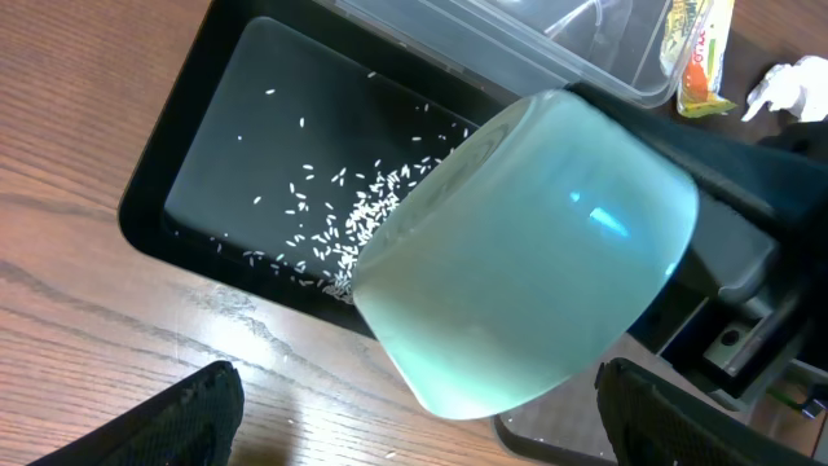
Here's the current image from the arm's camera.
Question: Determine the axial distance between the fingertips and the black tray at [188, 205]. Use centimetres.
Answer: 20.1 cm

Question: Operator question: is the black tray to the gripper's left in this view?
Answer: Yes

